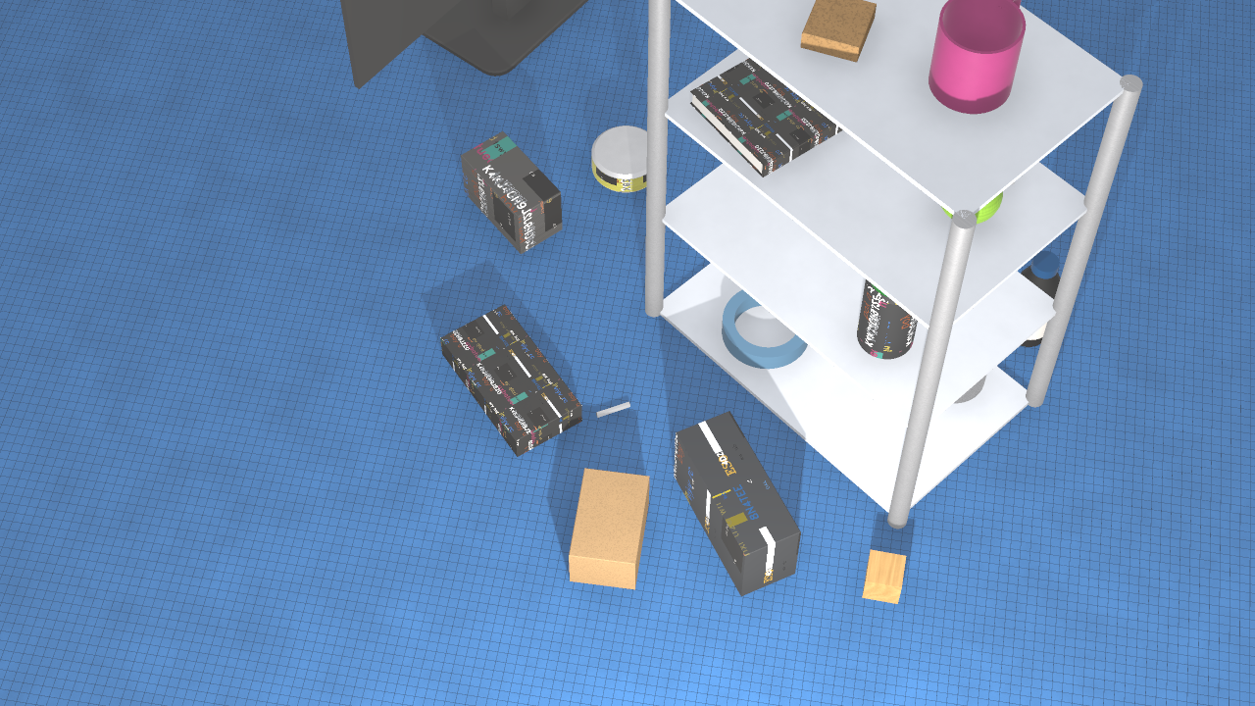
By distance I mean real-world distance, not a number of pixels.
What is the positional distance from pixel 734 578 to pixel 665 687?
0.14 metres

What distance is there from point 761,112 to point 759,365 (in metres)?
0.38

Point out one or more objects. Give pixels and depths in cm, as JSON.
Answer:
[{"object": "mug", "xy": [973, 70], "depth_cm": 184.2}, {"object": "box", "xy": [736, 503], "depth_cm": 218.3}]

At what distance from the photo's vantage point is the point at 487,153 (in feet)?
8.12

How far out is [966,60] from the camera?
1.83 meters

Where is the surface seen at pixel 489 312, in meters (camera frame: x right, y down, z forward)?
(-0.161, -0.048, 2.393)

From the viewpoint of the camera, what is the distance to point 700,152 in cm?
257.3

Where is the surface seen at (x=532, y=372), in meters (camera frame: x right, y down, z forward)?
(-0.108, 0.022, 2.346)

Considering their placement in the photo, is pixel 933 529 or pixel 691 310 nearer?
pixel 933 529

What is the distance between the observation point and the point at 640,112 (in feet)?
8.56

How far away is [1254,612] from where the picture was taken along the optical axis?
2217 mm

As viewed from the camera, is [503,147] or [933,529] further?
[503,147]

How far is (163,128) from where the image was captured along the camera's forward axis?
259.4 cm

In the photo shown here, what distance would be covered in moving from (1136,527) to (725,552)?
18.24 inches

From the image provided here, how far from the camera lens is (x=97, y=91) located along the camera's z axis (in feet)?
8.62

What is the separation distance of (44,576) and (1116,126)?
1229 millimetres

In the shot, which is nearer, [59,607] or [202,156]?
[59,607]

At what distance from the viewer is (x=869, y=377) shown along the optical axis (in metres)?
2.16
